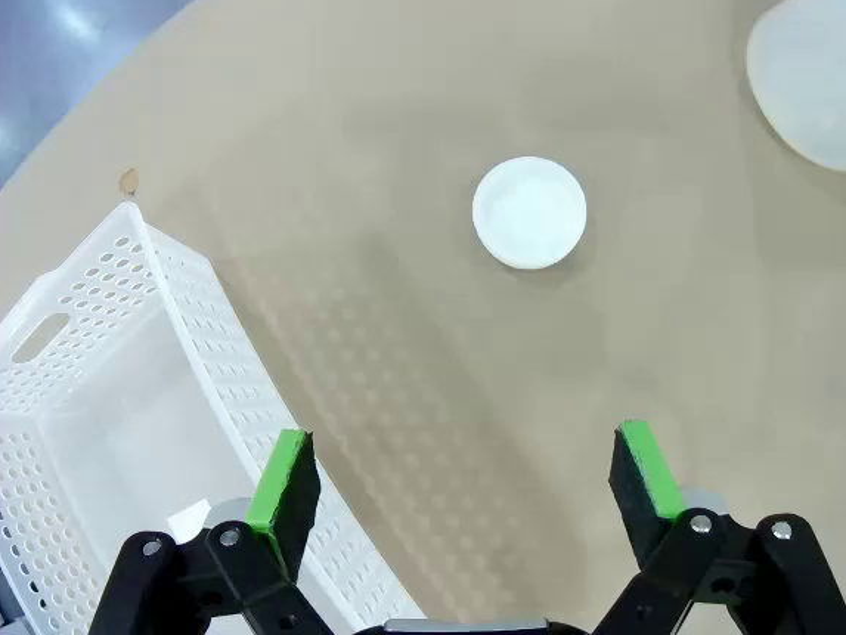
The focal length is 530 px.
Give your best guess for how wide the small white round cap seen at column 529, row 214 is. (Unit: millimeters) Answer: approx. 54 mm
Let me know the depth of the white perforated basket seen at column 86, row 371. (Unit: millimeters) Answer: approx. 267 mm
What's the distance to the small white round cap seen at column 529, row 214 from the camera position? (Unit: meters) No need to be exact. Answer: approx. 0.25 m
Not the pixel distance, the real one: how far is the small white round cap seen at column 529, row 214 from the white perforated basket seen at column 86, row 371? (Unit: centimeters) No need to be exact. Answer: approx. 28 cm
